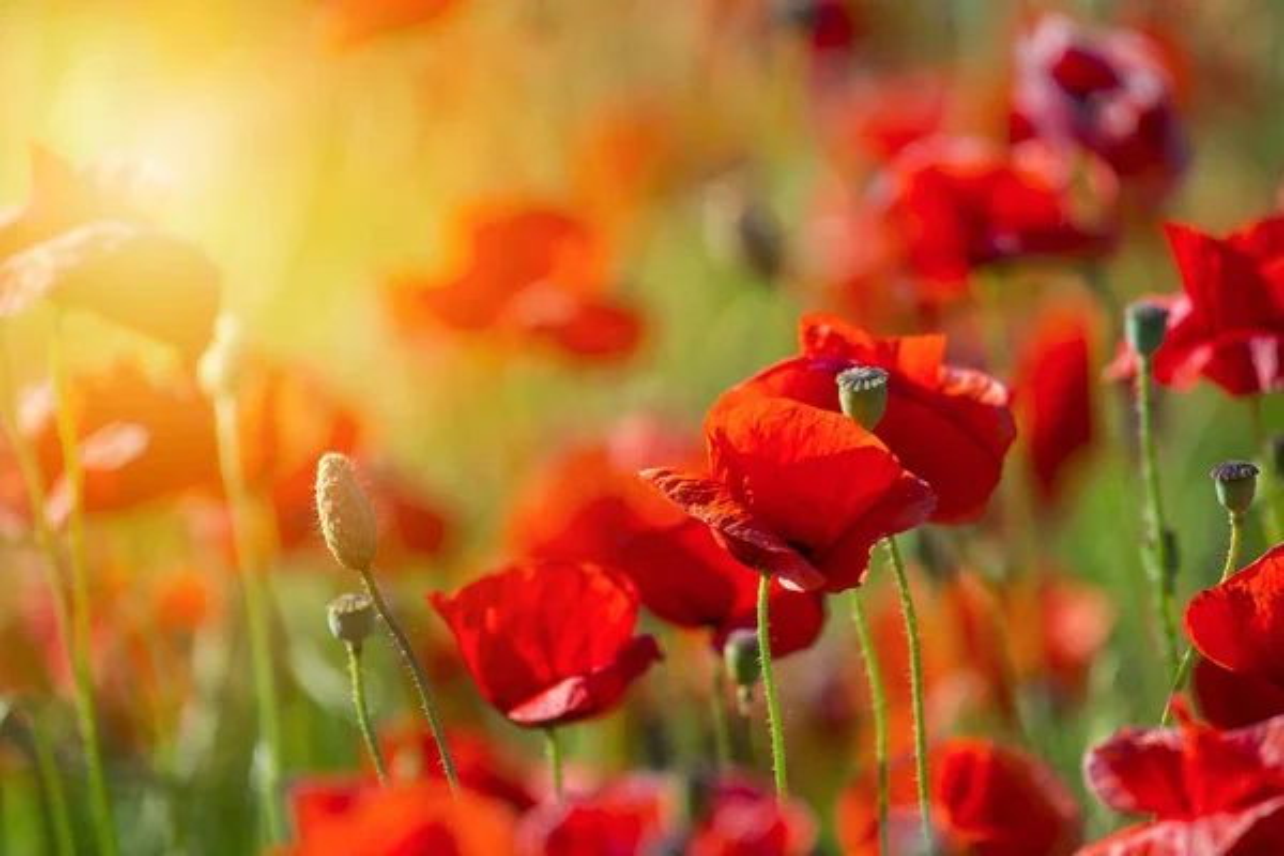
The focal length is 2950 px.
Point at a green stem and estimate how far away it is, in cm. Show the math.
Position in the image: (253, 613)
Edges: (223, 394), (279, 839)
Span in the image = sqrt((279 - 223)**2 + (839 - 394)**2) = 449 px
Physical span ~ 9.2 cm
Distance = focal length * physical span / span in the image = 2950 * 9.2 / 449 = 60.4 cm
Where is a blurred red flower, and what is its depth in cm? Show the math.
Position in the image: (651, 542)
Edges: (538, 474), (814, 640)
Span in the image = sqrt((814 - 538)**2 + (640 - 474)**2) = 322 px
Physical span ~ 6.4 cm
Distance = focal length * physical span / span in the image = 2950 * 6.4 / 322 = 58.6 cm
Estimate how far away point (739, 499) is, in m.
0.480
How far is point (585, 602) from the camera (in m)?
0.507
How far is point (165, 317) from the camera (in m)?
0.553
